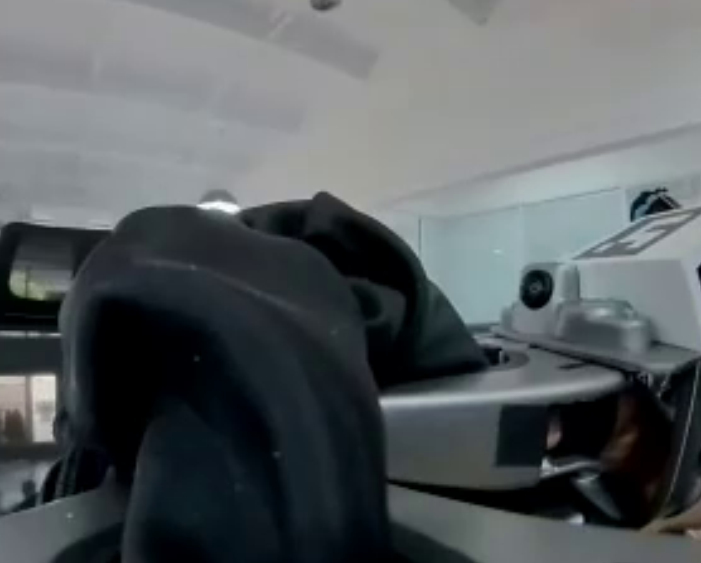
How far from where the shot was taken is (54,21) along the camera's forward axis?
7.386 feet

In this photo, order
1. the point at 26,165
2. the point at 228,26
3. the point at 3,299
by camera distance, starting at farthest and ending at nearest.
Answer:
the point at 26,165 → the point at 228,26 → the point at 3,299

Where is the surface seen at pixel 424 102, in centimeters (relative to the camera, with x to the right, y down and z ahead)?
(79.7, -176.8, 367.6)

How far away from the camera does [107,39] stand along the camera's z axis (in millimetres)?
2649

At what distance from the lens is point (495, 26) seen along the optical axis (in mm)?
3075

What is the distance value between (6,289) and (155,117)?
14.009 ft

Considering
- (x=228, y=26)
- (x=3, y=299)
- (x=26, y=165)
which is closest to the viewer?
(x=3, y=299)

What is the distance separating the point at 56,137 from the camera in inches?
137.03

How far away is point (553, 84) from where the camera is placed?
2.975 meters

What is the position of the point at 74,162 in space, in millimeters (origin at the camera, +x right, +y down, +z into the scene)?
(-3534, -1588, 3967)

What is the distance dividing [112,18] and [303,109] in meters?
2.377

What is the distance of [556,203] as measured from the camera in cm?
434.5

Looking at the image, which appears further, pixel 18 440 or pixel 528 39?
pixel 528 39

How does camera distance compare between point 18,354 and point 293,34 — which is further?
point 293,34

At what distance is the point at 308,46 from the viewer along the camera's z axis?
3358 mm

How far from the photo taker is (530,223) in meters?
4.547

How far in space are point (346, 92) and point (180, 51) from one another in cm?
191.8

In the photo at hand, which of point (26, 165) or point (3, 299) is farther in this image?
point (26, 165)

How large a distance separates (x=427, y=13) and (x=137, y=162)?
3.877m

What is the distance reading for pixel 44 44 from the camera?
94.91 inches

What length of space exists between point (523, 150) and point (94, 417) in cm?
376.6

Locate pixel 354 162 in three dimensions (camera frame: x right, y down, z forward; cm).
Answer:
(7.4, -136.0, 432.4)

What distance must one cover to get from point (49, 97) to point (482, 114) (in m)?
4.408
